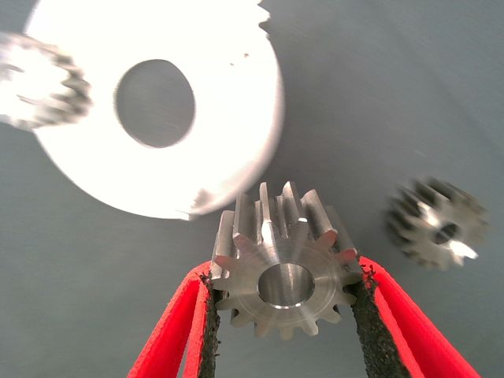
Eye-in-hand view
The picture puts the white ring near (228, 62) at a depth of 157 mm.
